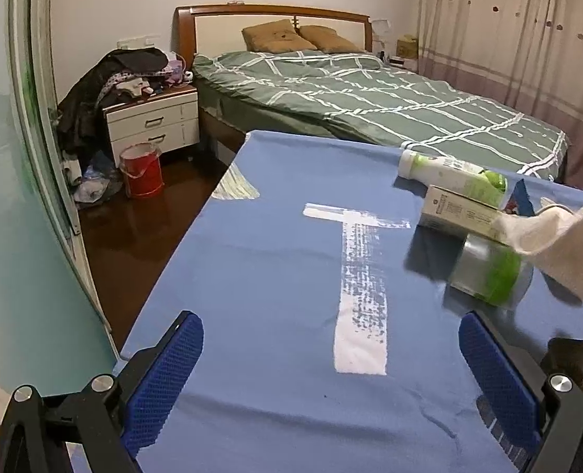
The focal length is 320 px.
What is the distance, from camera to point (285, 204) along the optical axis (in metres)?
0.371

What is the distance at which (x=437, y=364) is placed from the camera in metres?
0.212

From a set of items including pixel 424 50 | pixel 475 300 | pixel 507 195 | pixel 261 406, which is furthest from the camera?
pixel 424 50

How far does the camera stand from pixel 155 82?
5.416ft

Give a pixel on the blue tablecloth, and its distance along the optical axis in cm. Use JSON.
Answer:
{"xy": [278, 281], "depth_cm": 27.9}

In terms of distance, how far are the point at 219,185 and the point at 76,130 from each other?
5.492ft

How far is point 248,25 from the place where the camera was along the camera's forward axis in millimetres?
2012

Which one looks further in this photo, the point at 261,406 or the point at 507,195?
the point at 507,195

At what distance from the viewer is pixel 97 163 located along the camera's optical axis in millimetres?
1638

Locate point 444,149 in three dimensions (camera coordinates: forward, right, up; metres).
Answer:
(0.996, 0.524, 0.303)

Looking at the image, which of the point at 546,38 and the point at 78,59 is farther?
the point at 546,38

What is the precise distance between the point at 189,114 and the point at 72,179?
2.685 feet

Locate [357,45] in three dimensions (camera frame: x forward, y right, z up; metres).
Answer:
(2.677, 0.596, 1.846)

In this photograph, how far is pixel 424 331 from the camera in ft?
0.780

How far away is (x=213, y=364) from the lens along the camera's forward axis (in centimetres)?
21.3

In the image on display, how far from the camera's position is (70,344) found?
2.124 ft

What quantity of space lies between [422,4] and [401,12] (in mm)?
265

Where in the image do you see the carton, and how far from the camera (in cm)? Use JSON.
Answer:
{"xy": [461, 211], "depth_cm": 27.4}

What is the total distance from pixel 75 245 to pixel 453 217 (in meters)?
1.614
